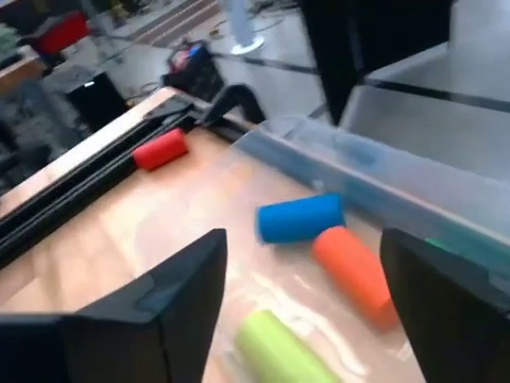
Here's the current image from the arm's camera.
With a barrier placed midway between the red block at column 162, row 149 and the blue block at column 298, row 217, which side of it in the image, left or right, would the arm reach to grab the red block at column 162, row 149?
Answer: Left.
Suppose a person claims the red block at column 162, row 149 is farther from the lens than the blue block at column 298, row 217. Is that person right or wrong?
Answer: Right.
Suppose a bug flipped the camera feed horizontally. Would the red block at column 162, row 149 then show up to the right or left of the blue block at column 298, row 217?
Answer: Right.
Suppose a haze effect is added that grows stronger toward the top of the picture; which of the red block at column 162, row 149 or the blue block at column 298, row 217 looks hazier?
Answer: The red block.
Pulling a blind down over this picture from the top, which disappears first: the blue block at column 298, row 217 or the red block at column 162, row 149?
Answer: The red block.
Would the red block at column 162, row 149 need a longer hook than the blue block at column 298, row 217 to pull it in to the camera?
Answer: Yes.
